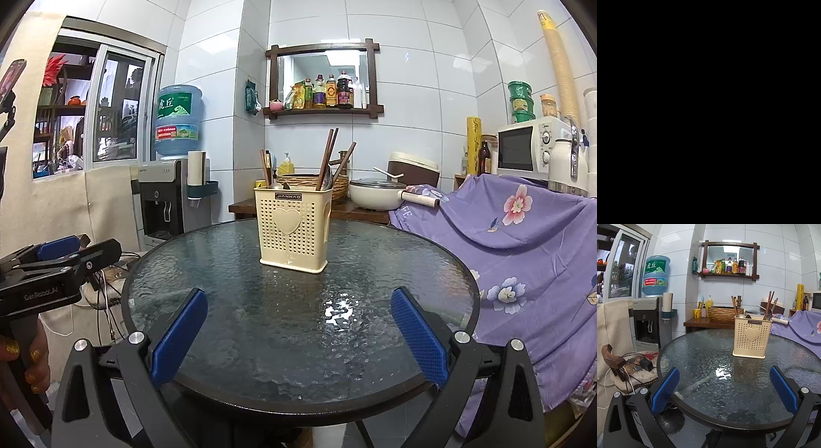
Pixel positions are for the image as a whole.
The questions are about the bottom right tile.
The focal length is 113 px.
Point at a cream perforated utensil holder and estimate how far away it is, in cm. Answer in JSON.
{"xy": [752, 337], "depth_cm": 42.0}
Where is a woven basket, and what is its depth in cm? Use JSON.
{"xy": [725, 313], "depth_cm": 104.4}
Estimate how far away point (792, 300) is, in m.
1.373
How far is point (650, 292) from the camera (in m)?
0.828
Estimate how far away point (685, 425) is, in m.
0.641
